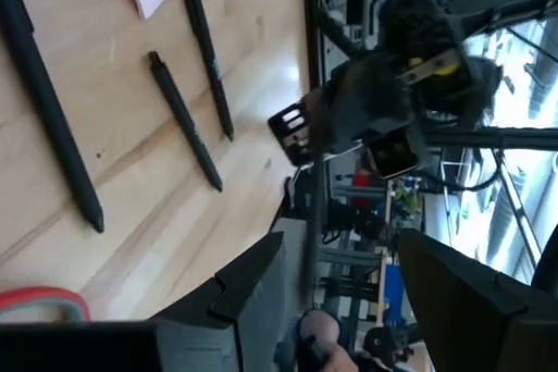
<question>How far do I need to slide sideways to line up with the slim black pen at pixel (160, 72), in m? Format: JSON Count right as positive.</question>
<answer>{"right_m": -0.111}</answer>
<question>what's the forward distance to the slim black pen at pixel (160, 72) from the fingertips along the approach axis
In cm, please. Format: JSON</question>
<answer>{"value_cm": 15.2}</answer>
